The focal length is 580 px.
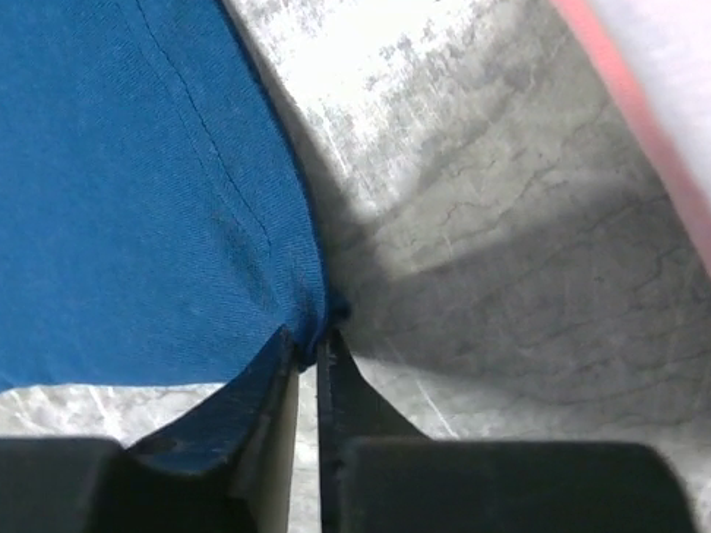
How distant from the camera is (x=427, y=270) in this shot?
0.128m

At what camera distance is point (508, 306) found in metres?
0.122

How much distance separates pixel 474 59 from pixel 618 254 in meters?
0.043

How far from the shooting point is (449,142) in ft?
0.365

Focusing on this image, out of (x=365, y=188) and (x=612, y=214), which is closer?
(x=612, y=214)

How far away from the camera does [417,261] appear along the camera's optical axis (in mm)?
128

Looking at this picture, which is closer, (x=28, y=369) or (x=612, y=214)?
(x=612, y=214)

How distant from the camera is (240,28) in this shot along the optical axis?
0.397 feet

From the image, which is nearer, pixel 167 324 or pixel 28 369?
pixel 167 324

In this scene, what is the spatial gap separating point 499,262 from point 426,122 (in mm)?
32

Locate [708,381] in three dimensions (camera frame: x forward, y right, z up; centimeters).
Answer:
(10.9, 6.6, -2.1)

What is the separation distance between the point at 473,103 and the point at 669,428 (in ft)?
0.249

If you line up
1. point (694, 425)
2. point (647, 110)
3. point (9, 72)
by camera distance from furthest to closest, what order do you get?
point (9, 72) → point (694, 425) → point (647, 110)

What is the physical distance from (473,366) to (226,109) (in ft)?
0.271

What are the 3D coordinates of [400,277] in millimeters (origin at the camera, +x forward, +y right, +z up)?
(132, 10, -2)

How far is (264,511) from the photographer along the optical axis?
88 mm

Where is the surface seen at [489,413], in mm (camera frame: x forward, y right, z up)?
(138, 32, -35)

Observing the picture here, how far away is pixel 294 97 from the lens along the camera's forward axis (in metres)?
0.123

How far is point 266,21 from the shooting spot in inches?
4.62

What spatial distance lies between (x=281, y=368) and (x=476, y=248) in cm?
4.6

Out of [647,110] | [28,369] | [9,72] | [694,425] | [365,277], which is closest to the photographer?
[647,110]

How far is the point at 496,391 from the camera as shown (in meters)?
0.134
